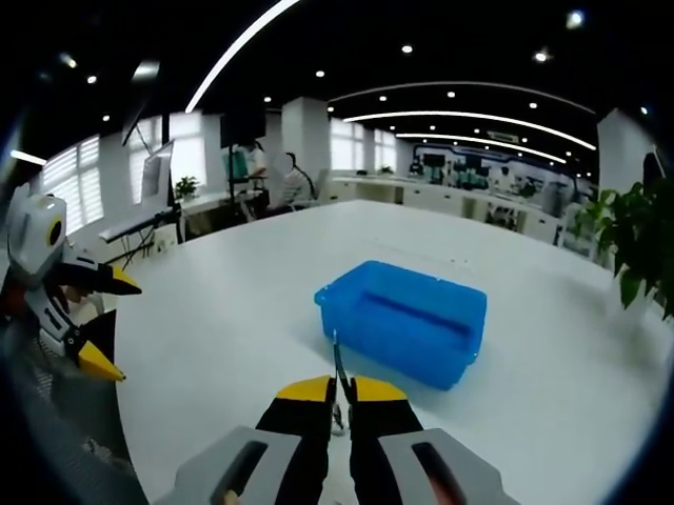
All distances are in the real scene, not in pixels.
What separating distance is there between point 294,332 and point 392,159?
6.155 metres

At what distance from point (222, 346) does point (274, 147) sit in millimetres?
5235

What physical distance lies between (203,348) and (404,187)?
2.907 meters

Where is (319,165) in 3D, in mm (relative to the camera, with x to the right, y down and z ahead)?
(-419, -2141, 4236)

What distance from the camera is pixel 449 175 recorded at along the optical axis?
183.88 inches

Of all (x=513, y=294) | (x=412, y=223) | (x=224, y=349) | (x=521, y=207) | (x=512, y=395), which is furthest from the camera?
(x=521, y=207)

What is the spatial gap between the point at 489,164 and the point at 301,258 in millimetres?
5616

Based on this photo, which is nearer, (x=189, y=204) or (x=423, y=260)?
(x=423, y=260)

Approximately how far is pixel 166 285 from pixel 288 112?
4689 mm

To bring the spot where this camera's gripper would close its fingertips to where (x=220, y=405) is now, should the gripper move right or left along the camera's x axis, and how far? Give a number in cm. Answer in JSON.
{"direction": "left", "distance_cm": 11.3}

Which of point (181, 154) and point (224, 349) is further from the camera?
point (181, 154)

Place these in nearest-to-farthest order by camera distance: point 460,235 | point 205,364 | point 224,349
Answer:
1. point 205,364
2. point 224,349
3. point 460,235

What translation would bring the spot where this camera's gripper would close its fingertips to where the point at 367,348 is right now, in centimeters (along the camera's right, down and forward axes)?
(2.3, 1.9, 8.8)

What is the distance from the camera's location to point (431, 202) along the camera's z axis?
2489 mm

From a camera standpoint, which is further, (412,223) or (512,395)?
(412,223)

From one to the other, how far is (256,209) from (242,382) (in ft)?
8.424

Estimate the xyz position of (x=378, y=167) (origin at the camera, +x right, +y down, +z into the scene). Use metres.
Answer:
(1.048, -2.751, 5.528)

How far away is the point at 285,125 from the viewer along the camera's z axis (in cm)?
382.1

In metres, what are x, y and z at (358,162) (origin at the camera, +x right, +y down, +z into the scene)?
(0.501, -2.867, 5.478)

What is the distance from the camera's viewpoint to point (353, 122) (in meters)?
4.937

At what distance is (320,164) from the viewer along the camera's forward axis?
423.7 cm

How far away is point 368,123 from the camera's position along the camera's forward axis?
5.069 m

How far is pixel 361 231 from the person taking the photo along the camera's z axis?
24.46 inches

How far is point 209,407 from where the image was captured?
0.487ft

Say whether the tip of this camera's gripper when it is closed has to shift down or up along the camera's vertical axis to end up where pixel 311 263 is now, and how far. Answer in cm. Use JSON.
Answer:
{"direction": "up", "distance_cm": 7.3}

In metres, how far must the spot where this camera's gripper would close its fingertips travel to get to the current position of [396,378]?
0.094

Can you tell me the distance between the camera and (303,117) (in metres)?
3.527
